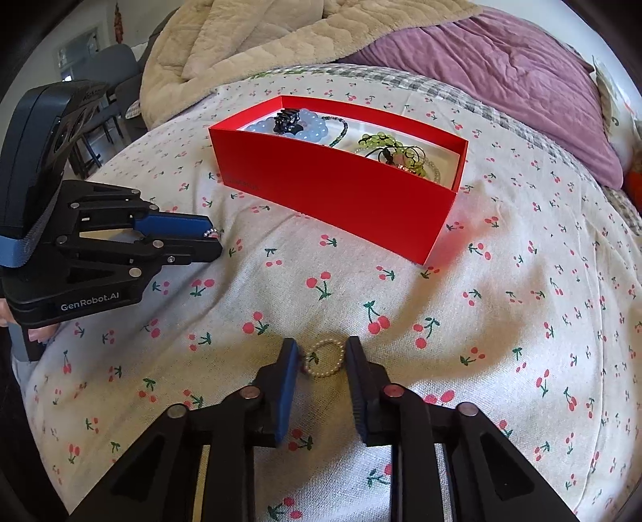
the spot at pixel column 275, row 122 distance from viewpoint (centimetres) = 17
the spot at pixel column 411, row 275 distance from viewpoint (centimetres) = 14
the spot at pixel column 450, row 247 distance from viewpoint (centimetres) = 15
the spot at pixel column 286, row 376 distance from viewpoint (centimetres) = 9
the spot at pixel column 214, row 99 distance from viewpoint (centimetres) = 39
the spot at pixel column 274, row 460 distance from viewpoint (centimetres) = 8
